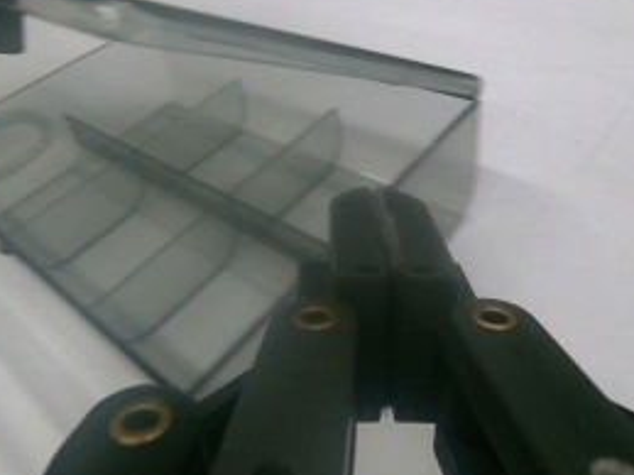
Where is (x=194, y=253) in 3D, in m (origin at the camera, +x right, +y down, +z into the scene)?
(-0.046, 0.006, 0.201)

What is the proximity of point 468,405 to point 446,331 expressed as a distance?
10 mm

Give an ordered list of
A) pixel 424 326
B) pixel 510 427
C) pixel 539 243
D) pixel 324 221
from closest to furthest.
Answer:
pixel 510 427, pixel 424 326, pixel 539 243, pixel 324 221

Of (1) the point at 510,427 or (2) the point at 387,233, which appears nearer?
(1) the point at 510,427

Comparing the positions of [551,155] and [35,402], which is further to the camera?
[551,155]

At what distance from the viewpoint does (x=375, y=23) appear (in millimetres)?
314

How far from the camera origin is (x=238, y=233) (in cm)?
20.4

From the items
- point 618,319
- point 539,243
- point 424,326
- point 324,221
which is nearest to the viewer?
point 424,326

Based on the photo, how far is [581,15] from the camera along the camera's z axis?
0.277 m

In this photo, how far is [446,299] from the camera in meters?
0.076

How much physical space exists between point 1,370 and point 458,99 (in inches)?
6.93

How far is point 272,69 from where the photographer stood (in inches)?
8.58

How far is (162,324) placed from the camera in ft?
0.590

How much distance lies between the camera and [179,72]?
0.905 ft

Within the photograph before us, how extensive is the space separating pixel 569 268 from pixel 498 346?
0.385 ft

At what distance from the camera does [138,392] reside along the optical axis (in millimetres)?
62

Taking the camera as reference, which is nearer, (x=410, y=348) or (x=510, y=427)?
(x=510, y=427)

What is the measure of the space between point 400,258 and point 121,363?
4.91 inches

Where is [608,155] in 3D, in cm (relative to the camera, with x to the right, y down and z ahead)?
(11.1, -3.1, 19.9)

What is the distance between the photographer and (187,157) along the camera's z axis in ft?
0.811

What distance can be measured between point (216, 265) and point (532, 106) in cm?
15.1

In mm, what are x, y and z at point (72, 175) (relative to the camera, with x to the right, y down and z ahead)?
(-116, -30, 254)

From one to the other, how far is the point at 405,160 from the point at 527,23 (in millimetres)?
146
